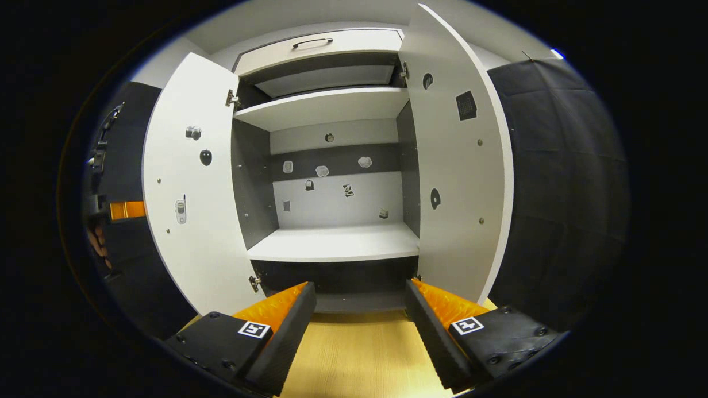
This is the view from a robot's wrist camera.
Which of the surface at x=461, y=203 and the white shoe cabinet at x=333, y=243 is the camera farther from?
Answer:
white shoe cabinet at x=333, y=243
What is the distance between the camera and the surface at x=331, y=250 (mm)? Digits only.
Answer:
412
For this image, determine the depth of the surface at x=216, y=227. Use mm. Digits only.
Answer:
298
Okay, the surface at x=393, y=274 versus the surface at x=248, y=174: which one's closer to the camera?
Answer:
surface at x=248, y=174
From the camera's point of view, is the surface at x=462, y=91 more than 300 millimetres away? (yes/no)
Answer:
no
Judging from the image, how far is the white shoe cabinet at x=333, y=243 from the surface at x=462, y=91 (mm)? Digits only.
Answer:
442
